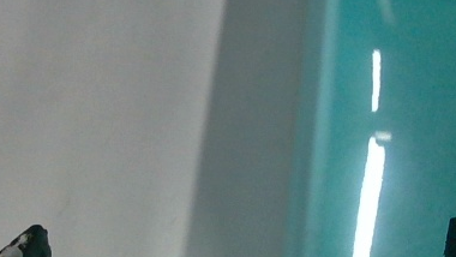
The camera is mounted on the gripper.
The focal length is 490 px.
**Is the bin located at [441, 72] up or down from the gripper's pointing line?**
Down.

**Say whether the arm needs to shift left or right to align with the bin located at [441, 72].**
Right.

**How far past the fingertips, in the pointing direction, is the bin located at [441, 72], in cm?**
13.4 centimeters.

